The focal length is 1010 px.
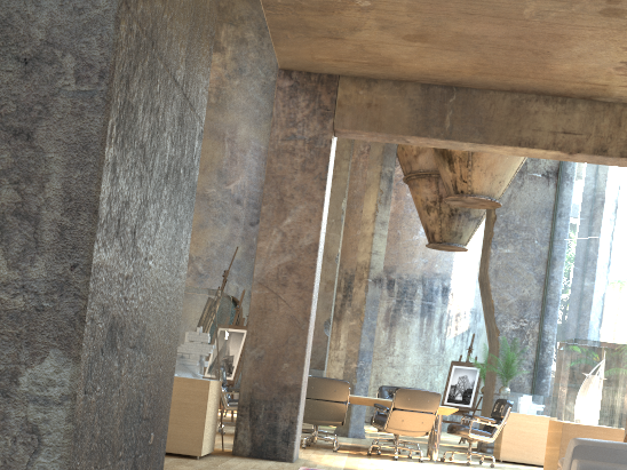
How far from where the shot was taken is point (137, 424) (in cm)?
285

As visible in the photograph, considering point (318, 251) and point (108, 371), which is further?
point (318, 251)

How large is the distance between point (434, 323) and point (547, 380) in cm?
421

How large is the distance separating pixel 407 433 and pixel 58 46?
401 inches

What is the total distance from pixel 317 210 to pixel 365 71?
1400 mm

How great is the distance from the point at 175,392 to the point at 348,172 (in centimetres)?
880

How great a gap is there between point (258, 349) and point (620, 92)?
4196 mm

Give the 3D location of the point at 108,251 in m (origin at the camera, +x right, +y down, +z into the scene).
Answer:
(-0.49, 0.04, 2.39)

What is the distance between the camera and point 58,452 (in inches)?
86.7

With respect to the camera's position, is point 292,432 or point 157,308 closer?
point 157,308

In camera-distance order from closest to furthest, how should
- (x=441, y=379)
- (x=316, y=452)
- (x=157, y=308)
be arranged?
(x=157, y=308)
(x=316, y=452)
(x=441, y=379)

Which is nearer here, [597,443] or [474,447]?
[597,443]

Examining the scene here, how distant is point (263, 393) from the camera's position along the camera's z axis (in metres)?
9.82

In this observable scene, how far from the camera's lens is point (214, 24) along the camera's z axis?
11.4ft

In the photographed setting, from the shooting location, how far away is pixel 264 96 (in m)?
25.1

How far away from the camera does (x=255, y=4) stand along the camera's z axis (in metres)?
25.0

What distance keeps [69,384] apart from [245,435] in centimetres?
773

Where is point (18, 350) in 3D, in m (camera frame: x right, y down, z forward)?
(-0.66, 0.26, 2.24)

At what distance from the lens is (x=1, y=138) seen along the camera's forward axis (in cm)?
232

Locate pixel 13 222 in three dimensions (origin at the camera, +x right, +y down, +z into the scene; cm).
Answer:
(-68, -3, 229)

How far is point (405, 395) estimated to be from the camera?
11.8 meters

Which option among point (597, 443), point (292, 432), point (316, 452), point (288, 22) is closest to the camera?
point (597, 443)

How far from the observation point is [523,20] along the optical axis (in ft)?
27.2
